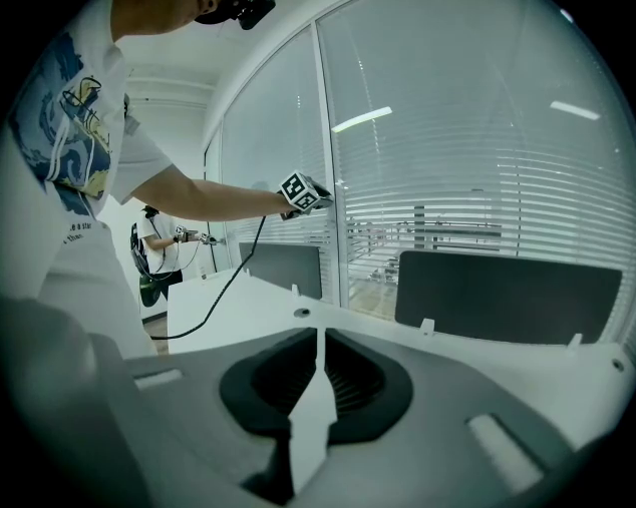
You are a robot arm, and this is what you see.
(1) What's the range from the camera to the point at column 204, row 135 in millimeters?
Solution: 1705
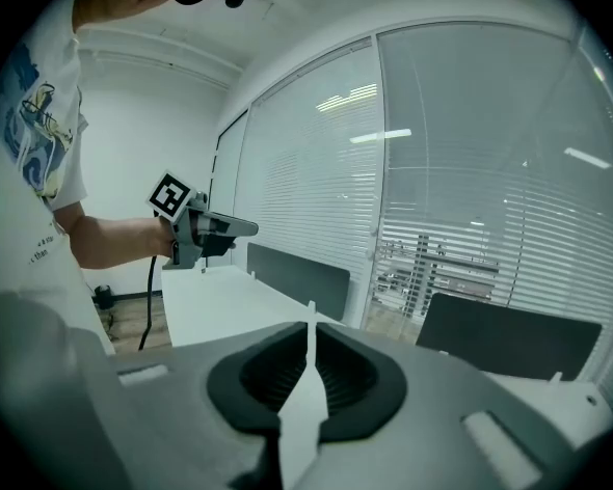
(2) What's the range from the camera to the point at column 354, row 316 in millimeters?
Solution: 602
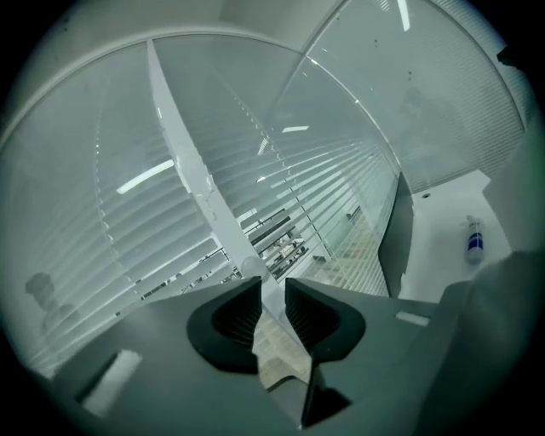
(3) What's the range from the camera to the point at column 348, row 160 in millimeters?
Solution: 384
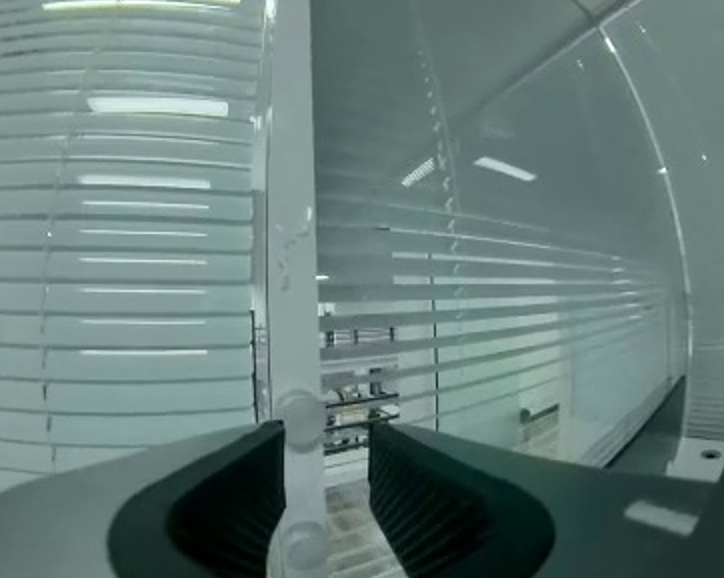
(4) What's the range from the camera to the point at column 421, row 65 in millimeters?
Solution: 308
